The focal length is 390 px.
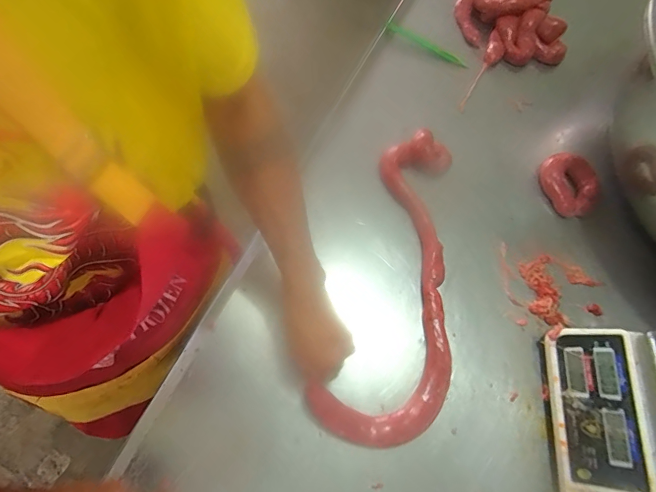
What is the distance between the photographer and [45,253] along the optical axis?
267mm

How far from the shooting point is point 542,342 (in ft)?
1.912

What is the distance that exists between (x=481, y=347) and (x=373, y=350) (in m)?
0.160

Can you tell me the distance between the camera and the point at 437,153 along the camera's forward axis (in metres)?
0.693

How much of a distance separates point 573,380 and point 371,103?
2.619ft

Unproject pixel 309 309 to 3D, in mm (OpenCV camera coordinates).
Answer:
(-23, 74, 459)

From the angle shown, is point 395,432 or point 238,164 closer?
point 238,164

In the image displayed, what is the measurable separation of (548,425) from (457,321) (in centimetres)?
17.7

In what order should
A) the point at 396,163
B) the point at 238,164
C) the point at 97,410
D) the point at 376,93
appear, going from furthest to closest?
the point at 376,93 → the point at 396,163 → the point at 97,410 → the point at 238,164

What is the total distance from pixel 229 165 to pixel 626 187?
692 millimetres

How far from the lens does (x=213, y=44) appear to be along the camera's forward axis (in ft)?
0.958

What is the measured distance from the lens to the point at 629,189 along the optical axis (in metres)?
0.709

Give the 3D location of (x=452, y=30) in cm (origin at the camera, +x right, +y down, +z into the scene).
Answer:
(29.6, -51.4, 95.4)

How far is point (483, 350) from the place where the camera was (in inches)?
23.21

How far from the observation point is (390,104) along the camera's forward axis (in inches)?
41.90

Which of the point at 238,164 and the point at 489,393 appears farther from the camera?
the point at 489,393

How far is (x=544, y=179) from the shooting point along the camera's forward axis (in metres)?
0.716

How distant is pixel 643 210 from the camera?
0.704 m

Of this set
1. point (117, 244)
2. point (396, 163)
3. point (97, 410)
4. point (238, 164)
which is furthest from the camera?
point (396, 163)

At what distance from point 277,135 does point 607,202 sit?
68.6 cm

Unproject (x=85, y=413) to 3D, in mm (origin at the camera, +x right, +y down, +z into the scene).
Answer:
(-357, 247, 563)

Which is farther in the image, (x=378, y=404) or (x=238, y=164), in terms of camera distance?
(x=378, y=404)

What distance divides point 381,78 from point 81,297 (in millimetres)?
931
